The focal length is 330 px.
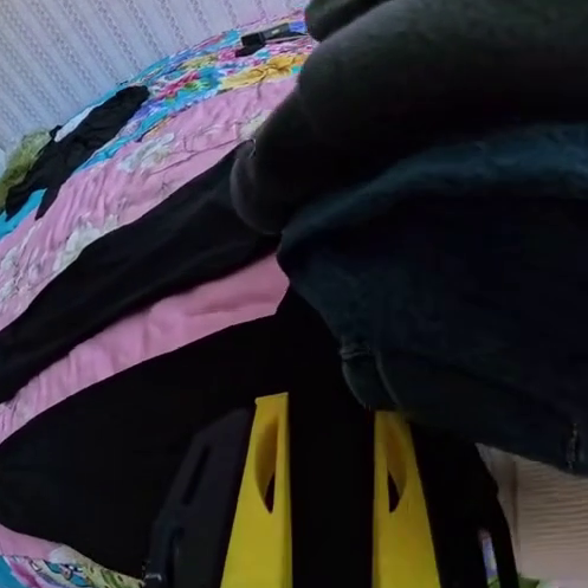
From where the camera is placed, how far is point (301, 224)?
3.58 inches

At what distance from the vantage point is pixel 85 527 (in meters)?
0.224

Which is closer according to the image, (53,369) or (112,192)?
(53,369)

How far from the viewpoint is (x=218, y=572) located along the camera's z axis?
0.164 ft

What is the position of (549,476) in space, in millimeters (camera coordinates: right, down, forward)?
(102, 65, 91)

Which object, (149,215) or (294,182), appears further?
(149,215)

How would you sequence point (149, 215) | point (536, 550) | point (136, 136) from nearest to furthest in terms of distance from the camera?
point (536, 550) < point (149, 215) < point (136, 136)

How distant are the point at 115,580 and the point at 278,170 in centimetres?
36.7

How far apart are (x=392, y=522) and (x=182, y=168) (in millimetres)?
557

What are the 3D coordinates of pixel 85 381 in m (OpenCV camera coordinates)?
(-0.236, 0.081, 0.325)

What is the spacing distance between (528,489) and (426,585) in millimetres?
93

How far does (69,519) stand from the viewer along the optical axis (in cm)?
23.2

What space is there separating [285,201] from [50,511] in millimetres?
375

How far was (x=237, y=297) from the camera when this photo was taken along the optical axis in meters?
0.310

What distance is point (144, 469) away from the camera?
0.235 meters

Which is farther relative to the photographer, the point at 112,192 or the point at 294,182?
the point at 112,192

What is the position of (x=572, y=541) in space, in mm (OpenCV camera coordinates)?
(114, 90, 75)

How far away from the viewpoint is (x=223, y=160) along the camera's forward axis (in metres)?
0.449

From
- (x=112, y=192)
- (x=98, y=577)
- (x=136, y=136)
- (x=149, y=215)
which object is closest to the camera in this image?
(x=98, y=577)

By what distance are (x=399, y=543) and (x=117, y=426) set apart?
288 mm

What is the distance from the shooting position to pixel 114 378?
0.292 m

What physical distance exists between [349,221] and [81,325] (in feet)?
1.311

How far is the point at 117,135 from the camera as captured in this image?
862 millimetres
